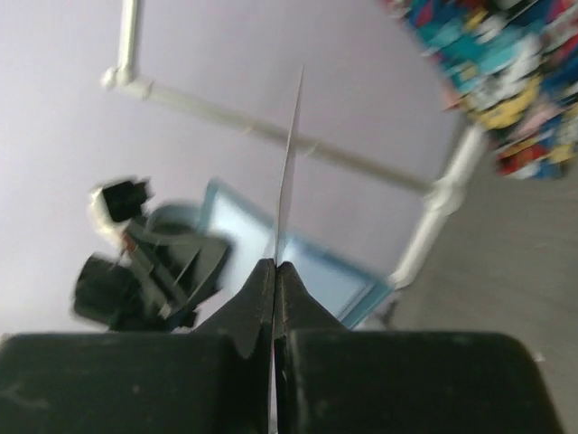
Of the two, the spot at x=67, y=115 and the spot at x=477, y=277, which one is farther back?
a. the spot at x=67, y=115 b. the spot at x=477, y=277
a. the spot at x=67, y=115
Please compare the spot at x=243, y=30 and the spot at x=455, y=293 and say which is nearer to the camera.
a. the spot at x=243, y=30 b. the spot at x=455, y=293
b. the spot at x=455, y=293
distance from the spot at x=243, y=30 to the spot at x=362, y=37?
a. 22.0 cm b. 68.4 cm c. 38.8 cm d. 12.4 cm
a. 22.0 cm
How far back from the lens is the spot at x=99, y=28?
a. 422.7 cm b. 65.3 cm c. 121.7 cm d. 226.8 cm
b. 65.3 cm
